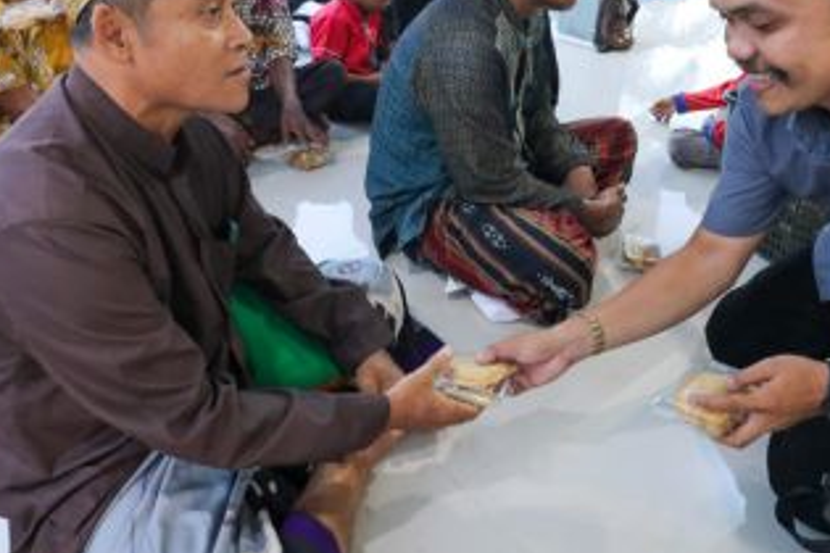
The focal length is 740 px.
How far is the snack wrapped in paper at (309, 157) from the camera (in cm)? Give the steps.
Edges: (286, 158), (332, 155)
Real size: about 20.3 cm
Apparent size = sqrt((332 - 286)^2 + (158 - 155)^2) = 46 px
Distance from the camera = focal length * real size / apparent size = 740 * 20.3 / 46 = 326.6 cm
